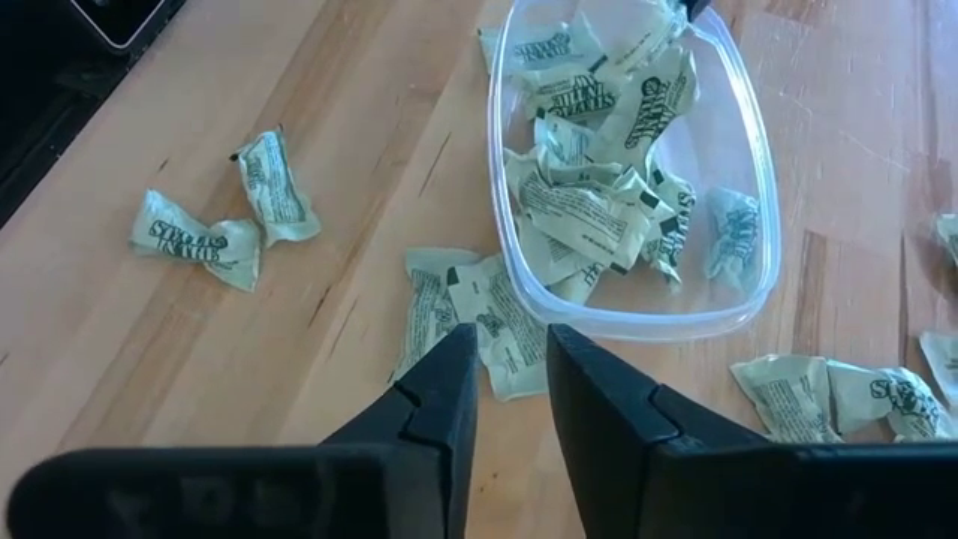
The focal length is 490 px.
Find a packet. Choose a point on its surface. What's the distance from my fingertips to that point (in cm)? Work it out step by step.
Where the fingertips would meet: at (523, 350), depth ≈ 10.9 cm
Packet: at (171, 237), depth ≈ 18.9 cm
Ahead = object depth - fingertip depth = 18.9 - 10.9 = 8.0 cm
Right of the fingertips ≈ -12.9 cm
Down from the fingertips ≈ -3.0 cm
Total distance = sqrt(ahead^2 + right^2 + down^2) = sqrt(8.0^2 + (-12.9)^2 + (-3.0)^2) = 15.5 cm
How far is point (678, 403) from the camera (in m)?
0.070
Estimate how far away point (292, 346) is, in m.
0.187
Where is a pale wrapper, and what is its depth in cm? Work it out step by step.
Pixel: (487, 304)
Opposite edges: (476, 266), (535, 393)
Span in the image = sqrt((535 - 476)^2 + (393 - 266)^2) = 140 px
Physical span ≈ 5.4 cm
Depth = focal length * physical span / span in the image = 490 * 5.4 / 140 = 18.9 cm
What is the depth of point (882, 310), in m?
0.206
